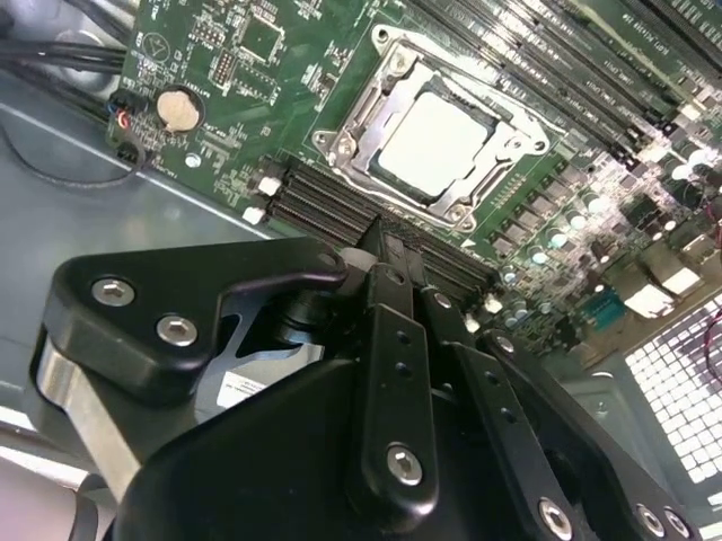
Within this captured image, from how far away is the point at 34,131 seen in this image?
0.22 m

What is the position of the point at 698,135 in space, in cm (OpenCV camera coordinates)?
(16.8, -6.5, 21.9)

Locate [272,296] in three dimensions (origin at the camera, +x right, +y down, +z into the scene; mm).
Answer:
(-20, 7, 101)

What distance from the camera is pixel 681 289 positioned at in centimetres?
24.2

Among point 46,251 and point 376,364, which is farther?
point 46,251

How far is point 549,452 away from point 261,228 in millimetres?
199

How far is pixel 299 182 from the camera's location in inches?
9.49

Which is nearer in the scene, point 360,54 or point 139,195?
point 360,54

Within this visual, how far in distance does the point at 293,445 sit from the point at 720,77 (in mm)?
241

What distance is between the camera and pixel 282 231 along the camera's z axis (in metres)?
0.26

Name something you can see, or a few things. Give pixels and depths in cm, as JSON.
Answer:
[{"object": "cpu", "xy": [436, 141], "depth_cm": 21.8}]

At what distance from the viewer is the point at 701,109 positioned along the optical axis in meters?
0.21

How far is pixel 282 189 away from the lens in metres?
0.24

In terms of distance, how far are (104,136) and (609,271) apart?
29.9cm

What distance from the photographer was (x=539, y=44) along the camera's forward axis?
19.6 centimetres

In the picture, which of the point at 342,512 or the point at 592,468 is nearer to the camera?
the point at 342,512

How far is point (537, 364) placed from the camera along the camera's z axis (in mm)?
119

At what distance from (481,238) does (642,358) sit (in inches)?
4.53
